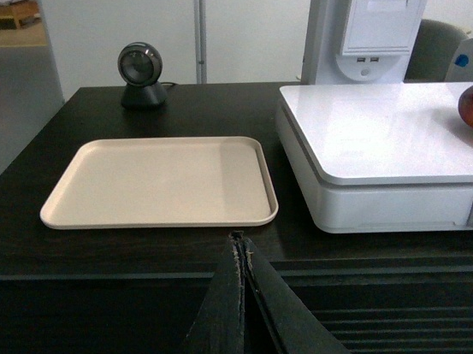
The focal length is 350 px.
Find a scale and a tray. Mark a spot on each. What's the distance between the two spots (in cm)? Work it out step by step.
Scale: pixel (405, 189), depth ≈ 35.6 cm
Tray: pixel (177, 181), depth ≈ 50.5 cm
Difference across the image ≈ 25.0 cm
Depth difference = 50.5 - 35.6 = 14.9 cm
Total distance = sqrt(difference across the image^2 + depth difference^2) = sqrt(25.0^2 + 14.9^2) = 29.1 cm
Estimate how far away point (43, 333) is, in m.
0.432
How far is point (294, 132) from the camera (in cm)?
47.6
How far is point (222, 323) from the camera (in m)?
0.067
